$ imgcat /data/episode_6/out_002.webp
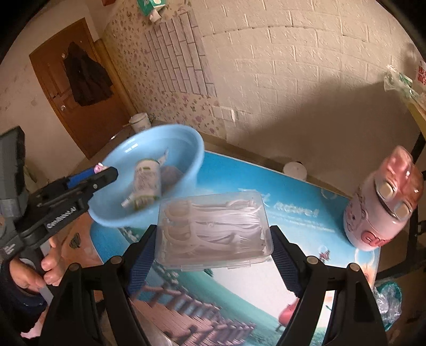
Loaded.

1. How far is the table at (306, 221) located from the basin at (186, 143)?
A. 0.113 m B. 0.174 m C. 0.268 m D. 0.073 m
C.
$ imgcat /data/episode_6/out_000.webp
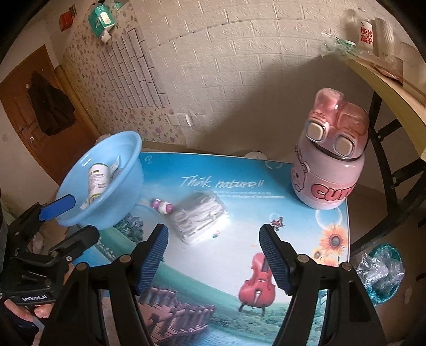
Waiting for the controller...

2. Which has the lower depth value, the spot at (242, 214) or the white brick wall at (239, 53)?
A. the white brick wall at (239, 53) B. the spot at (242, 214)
B.
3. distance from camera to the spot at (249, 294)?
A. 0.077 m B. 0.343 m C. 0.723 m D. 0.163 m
D.
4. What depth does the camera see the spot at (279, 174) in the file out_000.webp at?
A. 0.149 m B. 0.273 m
B.
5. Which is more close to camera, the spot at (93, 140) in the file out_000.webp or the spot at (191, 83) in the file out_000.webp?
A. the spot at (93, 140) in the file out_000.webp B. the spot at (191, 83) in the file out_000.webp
B.
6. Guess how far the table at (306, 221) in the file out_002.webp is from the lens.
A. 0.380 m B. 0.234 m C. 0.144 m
B.
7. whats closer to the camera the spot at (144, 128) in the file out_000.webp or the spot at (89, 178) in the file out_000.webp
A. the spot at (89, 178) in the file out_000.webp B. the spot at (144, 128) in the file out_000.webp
A.
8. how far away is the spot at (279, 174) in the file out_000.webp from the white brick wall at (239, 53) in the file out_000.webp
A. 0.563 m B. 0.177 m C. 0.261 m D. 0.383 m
A.
